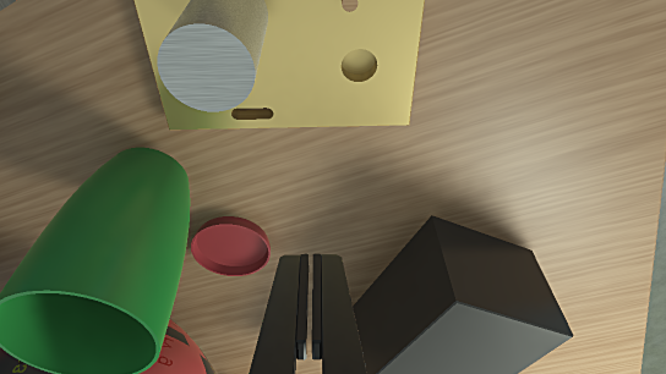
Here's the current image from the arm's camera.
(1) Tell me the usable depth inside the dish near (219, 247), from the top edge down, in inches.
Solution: 0.3 inches
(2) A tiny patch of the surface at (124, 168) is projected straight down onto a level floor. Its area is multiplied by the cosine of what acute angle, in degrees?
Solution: 79°
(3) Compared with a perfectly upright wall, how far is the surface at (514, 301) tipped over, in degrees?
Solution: 0°
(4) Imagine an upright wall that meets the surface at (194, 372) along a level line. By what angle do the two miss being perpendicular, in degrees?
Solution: 67°
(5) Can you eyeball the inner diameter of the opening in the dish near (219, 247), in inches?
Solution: 2.0 inches
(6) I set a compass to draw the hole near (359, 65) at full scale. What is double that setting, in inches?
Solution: 0.7 inches
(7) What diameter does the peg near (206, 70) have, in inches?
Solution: 1.4 inches
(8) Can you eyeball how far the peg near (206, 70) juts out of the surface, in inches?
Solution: 2.2 inches
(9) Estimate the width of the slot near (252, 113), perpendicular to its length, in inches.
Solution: 0.3 inches
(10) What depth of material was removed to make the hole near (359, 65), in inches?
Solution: 0.3 inches
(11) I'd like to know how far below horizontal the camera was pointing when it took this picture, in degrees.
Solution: 48°
